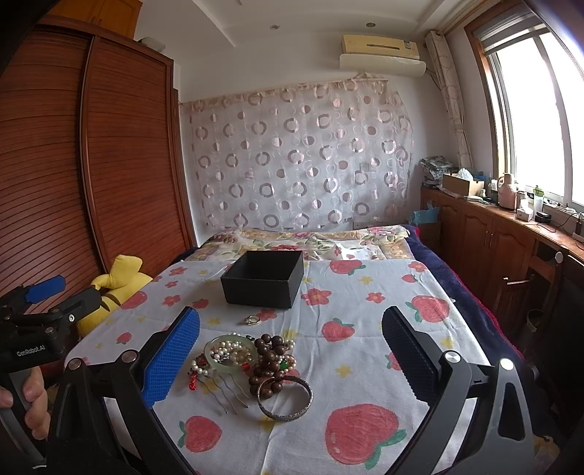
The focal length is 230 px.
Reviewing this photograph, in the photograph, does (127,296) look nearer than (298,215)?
Yes

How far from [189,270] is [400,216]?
213.4 centimetres

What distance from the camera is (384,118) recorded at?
5.912 ft

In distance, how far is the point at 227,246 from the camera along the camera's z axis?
138.6 cm

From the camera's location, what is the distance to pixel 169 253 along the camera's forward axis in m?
1.245

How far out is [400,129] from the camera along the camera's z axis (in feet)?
5.949

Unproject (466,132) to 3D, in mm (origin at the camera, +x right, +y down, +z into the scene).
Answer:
(1632, -1065, 1407)

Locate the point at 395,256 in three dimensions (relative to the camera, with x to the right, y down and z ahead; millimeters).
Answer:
(556, 52, 1110)

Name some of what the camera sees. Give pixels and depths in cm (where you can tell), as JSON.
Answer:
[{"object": "jade bangle", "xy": [229, 357]}, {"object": "hair comb", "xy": [222, 397], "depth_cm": 21.5}, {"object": "metal bangle", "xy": [284, 400]}, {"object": "small ring", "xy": [252, 320]}, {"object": "open black box", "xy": [264, 280]}, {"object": "strawberry-print bedspread", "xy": [364, 365], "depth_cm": 24.5}]

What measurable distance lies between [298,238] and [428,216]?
117.3 cm

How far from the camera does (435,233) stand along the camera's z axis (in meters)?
1.677

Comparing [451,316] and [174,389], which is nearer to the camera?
[174,389]

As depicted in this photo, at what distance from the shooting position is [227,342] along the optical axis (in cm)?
27.8

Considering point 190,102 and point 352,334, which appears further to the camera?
point 190,102

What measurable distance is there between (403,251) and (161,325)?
1.166 metres

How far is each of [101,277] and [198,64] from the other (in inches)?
98.56

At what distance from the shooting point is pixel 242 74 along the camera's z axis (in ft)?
5.883

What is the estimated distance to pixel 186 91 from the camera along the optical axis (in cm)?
187.6
